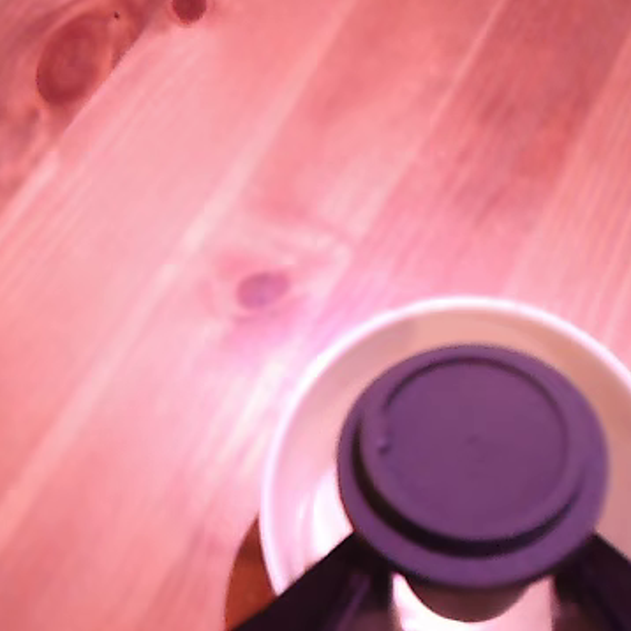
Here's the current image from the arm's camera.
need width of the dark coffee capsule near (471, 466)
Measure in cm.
I'd put it at 3.6cm.

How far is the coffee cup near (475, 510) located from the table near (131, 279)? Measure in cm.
~16.6cm

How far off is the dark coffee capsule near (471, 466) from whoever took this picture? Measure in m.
The dark coffee capsule near (471, 466) sits about 0.102m away.

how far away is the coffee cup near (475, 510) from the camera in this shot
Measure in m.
The coffee cup near (475, 510) sits about 0.099m away.

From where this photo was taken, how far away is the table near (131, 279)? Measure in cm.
23.1cm or so.

